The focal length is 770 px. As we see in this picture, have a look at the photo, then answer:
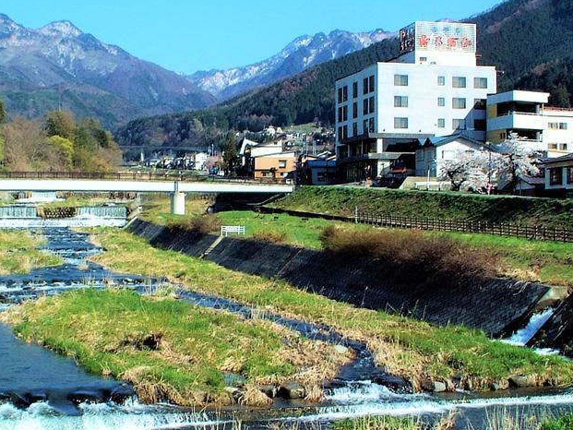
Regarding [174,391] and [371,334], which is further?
[371,334]

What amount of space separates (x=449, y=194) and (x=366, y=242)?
19.8 m

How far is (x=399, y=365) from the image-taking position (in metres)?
19.6

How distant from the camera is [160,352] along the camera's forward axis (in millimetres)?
21084

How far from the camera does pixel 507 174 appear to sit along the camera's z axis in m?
65.9

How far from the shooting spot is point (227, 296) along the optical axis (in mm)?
32751

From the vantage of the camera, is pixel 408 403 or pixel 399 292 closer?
pixel 408 403

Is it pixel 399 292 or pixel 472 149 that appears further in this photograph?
pixel 472 149

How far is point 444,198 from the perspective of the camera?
52.6 metres

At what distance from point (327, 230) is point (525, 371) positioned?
2212 cm

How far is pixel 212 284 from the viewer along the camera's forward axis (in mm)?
36094

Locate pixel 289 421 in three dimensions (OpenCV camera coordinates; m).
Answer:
(0.06, 4.19, 15.80)

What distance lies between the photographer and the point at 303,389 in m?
17.5

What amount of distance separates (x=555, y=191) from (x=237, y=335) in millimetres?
39546

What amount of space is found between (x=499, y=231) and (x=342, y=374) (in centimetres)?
2334

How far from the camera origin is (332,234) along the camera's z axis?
38.6 meters

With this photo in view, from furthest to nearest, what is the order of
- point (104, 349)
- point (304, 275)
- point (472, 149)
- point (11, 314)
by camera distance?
1. point (472, 149)
2. point (304, 275)
3. point (11, 314)
4. point (104, 349)

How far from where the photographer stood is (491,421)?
15.1 m

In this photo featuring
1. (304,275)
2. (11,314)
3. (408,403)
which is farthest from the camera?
(304,275)

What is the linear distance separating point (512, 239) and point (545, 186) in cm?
2436

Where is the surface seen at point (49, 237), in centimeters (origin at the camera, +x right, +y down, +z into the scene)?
(-1992, 188, 6459)

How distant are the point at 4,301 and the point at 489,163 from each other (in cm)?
4641

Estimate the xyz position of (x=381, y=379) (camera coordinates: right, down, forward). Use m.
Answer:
(2.31, 3.98, 18.75)
